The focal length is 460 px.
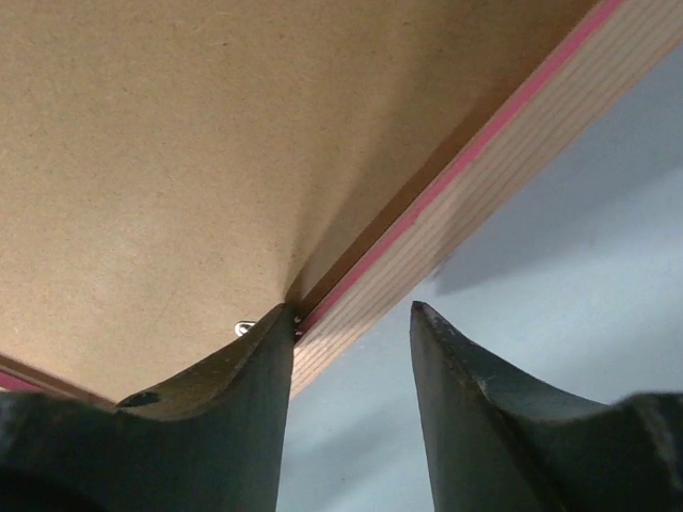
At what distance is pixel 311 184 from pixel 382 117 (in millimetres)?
27

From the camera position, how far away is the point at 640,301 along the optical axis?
0.146 m

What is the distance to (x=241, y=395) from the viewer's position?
7.8 centimetres

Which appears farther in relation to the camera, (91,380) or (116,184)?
(91,380)

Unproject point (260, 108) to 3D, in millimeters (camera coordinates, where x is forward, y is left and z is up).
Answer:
(113, 20, 36)

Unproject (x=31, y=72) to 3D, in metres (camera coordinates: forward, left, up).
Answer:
(0.114, 0.076, 0.045)

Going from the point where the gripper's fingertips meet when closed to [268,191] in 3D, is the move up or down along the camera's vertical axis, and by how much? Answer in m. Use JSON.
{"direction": "up", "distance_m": 0.036}

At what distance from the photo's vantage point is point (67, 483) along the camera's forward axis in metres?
0.037

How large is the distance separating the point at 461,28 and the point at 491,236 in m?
0.062

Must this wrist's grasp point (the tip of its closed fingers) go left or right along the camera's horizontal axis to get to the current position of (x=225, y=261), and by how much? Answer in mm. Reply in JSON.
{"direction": "left", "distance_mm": 40}

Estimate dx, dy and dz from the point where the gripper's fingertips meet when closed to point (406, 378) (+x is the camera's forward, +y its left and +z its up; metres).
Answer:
(0.036, -0.023, -0.032)

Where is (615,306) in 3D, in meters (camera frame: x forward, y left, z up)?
(0.149, -0.091, -0.017)

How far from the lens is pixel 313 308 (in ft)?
0.502

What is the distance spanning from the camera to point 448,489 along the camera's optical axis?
8.8 centimetres

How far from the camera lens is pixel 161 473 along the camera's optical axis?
0.176ft

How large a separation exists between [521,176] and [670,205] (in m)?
0.053

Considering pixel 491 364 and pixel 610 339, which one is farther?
pixel 610 339

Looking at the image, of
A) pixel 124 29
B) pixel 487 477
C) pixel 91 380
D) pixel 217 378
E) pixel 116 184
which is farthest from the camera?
pixel 91 380

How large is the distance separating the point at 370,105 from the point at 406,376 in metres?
0.114

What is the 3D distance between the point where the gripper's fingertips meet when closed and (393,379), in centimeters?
5.2

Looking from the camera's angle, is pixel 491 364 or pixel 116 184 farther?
pixel 116 184

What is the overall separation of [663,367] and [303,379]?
0.132 metres

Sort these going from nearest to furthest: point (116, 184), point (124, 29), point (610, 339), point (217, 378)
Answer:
point (217, 378) → point (124, 29) → point (116, 184) → point (610, 339)

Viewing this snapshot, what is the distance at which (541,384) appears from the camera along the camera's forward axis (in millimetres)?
82

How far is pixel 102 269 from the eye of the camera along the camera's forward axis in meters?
0.154

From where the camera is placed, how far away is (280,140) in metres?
0.118

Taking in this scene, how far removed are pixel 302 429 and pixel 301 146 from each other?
14.9 centimetres
